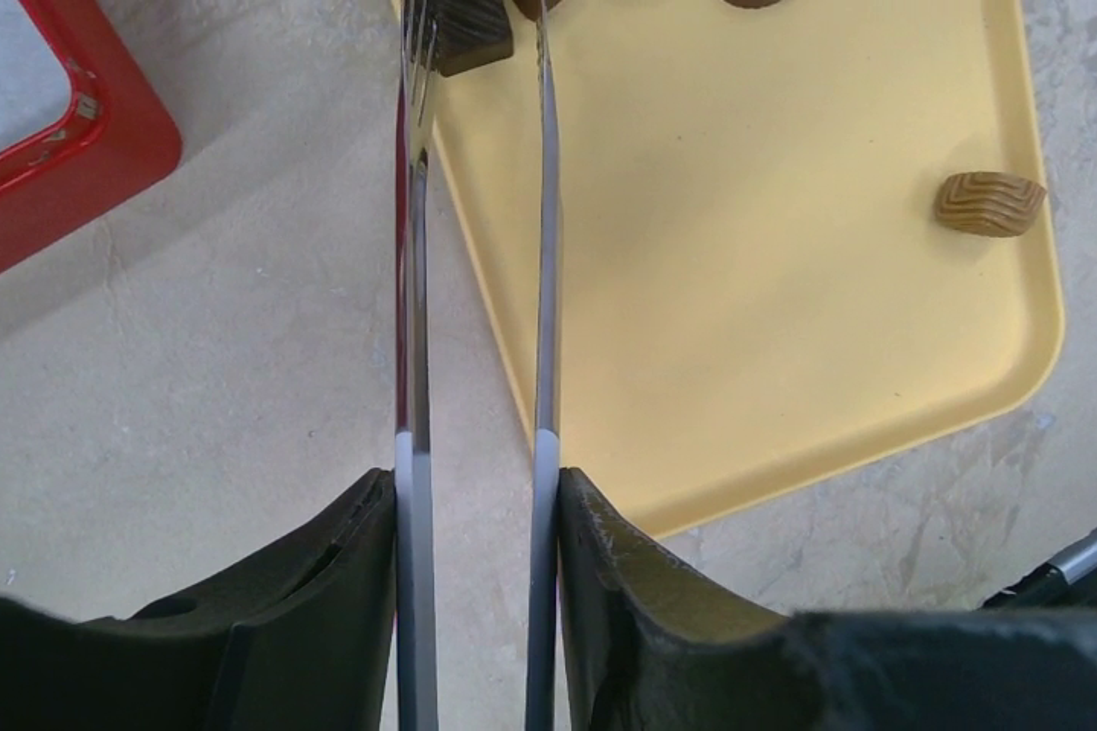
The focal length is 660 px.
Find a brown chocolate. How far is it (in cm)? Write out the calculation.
Pixel: (986, 201)
Edge pixels: (985, 234), (994, 173)
Size in the image = √((994 - 985)² + (234 - 173)²) = 62 px
Real size ≈ 2.2 cm
Depth = focal length · real size / size in the image = 660 · 2.2 / 62 = 23.4 cm
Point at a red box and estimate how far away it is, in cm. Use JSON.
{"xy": [61, 175], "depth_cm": 17.4}
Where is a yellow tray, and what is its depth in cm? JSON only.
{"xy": [802, 331], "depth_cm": 25.8}
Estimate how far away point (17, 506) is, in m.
0.228
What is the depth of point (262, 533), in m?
0.241
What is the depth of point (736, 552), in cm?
27.1
